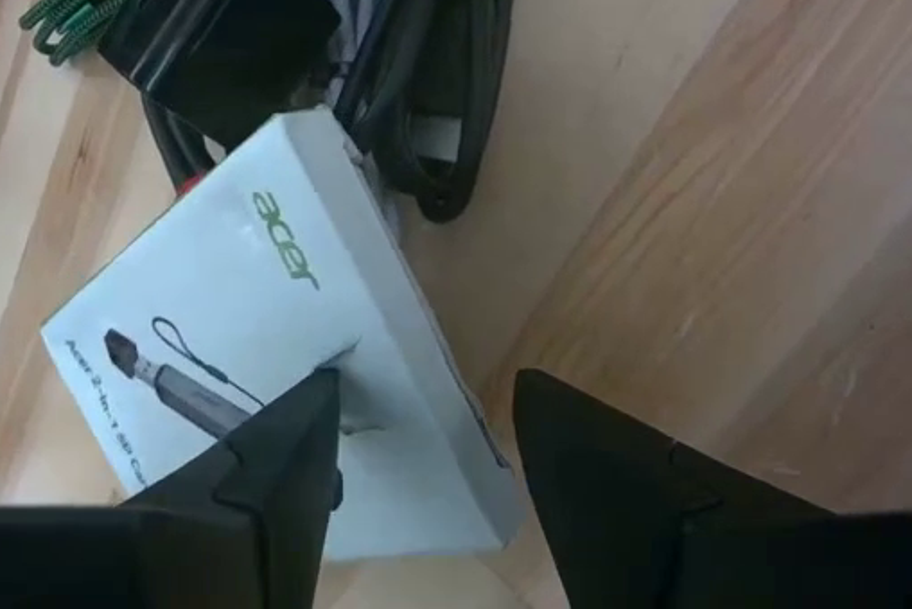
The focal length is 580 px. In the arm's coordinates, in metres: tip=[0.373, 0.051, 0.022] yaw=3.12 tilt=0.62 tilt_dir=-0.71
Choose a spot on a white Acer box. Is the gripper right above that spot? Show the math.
White Acer box: pixel (282, 358)
Spot straight below the gripper: (429, 389)
Gap right in the image ~ -0.023 m
Gap up in the image ~ 0.006 m
Image right, in the arm's axes = (cos(yaw), sin(yaw)) = (cos(3.12), sin(3.12)) = (-1.000, 0.022)
Image up, in the arm's axes = (-sin(yaw), cos(yaw)) = (-0.022, -1.000)
Move = gap right * image right + gap up * image up = -0.023 * (-1.000, 0.022) + 0.006 * (-0.022, -1.000) = (0.023, -0.007) m
Goal = tip + move = (0.373, 0.051) + (0.023, -0.007) = (0.396, 0.044) m
Length of the move = sqrt(0.023**2 + (-0.007)**2) = 0.024 m
Lined up (within 0.02 m)? 0.024 >= 0.02, so no
